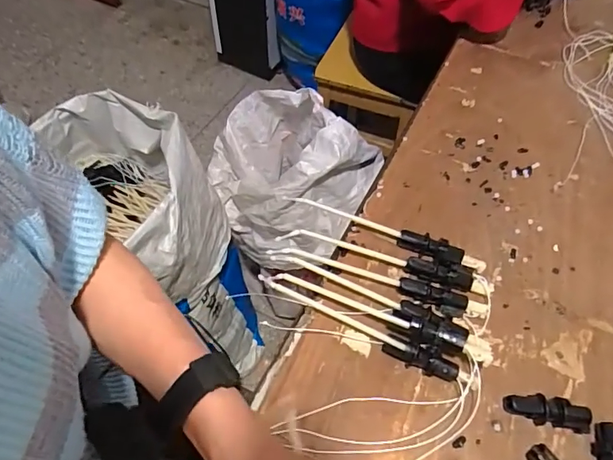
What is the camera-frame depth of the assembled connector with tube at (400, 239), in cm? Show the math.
Edge pixels: (290, 201), (465, 253)
True size parallel to the image plane ≈ 19.8 cm
Size in the image = √((465 − 290)² + (253 − 201)²) = 183 px
Focal length ≈ 460 px
Depth = focal length × true size ÷ size in the image = 460 × 19.8 ÷ 183 = 49.8 cm
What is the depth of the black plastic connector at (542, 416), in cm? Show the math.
Edge pixels: (502, 401), (592, 420)
True size parallel to the image plane ≈ 8.0 cm
Size in the image = √((592 − 502)² + (420 − 401)²) = 92 px
Depth = focal length × true size ÷ size in the image = 460 × 8.0 ÷ 92 = 40.0 cm
